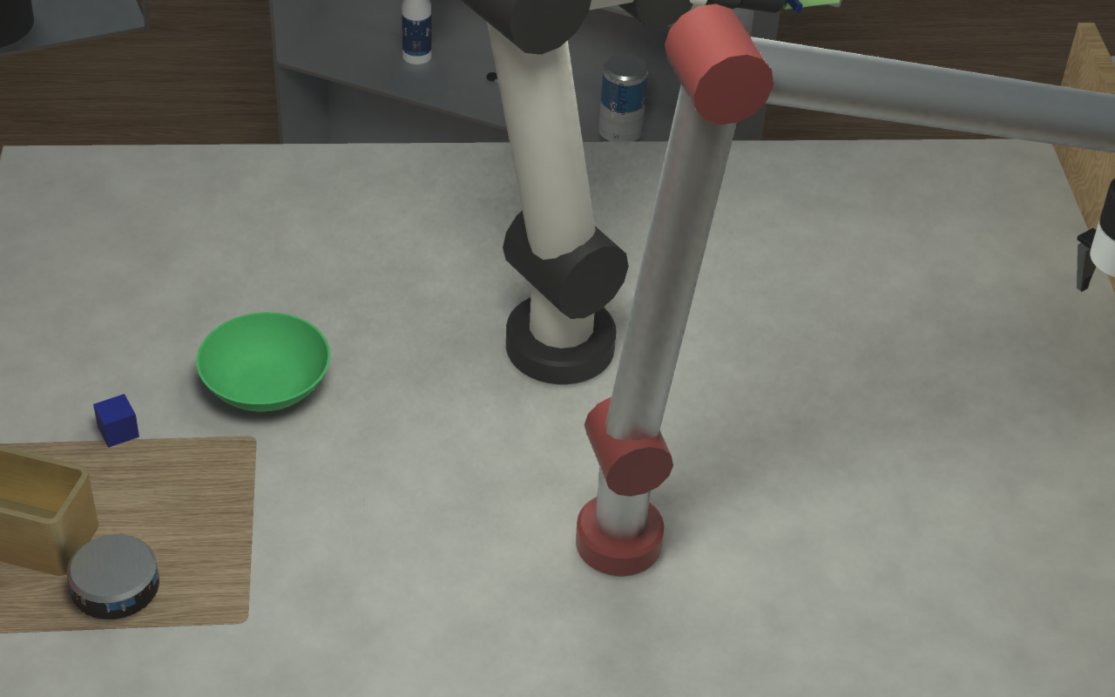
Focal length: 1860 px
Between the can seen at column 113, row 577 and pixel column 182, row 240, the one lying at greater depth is pixel column 182, row 240.
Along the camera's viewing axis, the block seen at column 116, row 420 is 1.93 meters out.
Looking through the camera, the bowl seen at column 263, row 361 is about 2.05 meters away.
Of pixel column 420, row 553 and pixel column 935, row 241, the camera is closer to pixel column 420, row 553.
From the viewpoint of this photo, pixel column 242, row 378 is 2.03 meters away.
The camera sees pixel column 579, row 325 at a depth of 2.02 meters.
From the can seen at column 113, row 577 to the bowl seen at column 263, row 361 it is 0.35 meters.
